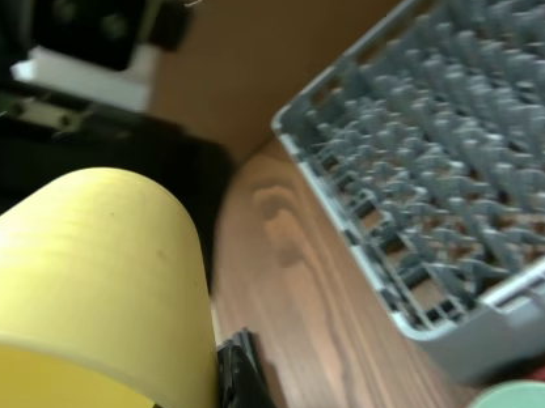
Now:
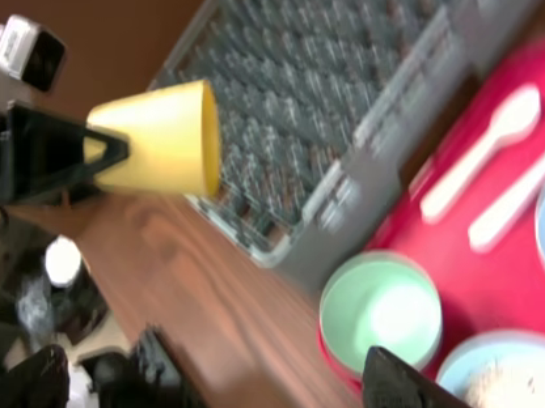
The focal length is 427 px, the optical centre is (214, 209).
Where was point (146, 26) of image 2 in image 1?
[339, 1]
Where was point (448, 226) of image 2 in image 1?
out of view
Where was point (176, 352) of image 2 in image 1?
[265, 369]
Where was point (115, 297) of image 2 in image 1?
[220, 282]
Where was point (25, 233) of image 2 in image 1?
hidden
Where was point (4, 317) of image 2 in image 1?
hidden
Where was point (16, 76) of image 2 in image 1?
moved
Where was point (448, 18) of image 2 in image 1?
out of view
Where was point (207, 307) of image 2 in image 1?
[315, 338]
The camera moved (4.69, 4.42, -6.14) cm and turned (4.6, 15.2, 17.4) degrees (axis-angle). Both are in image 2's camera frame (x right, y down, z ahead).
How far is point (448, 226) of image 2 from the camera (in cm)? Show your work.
Same point in image 1: out of view, so can't triangulate
Depth ≈ 43.9 cm
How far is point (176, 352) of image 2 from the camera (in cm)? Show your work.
Same point in image 1: (265, 369)
Lens distortion: small
Corrected for the turn = (265, 369) rotated by (-4.6, -15.2, -17.4) degrees = (205, 401)
Shift in y = 401 - 352 = 49 px
Pixels from centre = 401 - 209 = 192 px
Depth = (focal length · move down - pixels from centre · move ahead) / shift = (427 · 4.42 - 192 · (-6.14)) / 49 = (1887.34 - (-1178.88)) / 49 = 3066.22 / 49 = 62.6 cm
